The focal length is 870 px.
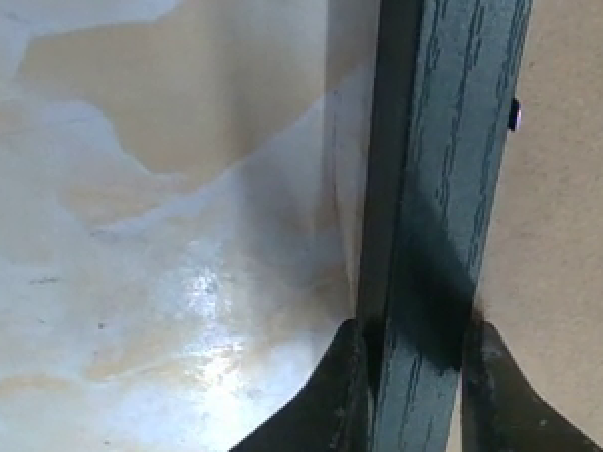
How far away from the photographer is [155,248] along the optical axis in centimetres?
13.5

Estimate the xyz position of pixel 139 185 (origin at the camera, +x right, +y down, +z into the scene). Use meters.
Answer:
(-0.022, -0.006, 0.127)

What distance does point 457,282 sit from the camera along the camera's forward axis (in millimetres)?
136

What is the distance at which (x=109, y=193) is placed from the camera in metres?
0.127

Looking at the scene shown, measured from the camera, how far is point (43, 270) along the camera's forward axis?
13.3 centimetres

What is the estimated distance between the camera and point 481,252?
13.5 cm

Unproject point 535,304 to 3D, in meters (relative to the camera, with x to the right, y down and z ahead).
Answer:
(0.042, 0.014, 0.151)

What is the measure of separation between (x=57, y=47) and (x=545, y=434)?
75 mm

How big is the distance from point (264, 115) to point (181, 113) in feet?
0.037

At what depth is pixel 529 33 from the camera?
0.118 m

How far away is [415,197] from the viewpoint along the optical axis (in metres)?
0.125

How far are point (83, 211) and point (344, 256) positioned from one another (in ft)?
0.136

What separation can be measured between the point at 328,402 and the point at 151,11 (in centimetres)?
5.3

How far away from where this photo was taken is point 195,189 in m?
0.130

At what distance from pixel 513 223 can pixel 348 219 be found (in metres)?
0.027

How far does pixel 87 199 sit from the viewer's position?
0.127 meters

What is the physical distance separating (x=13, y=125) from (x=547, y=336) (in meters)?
0.097

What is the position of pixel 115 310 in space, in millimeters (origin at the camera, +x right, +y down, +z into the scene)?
(-28, 13, 141)
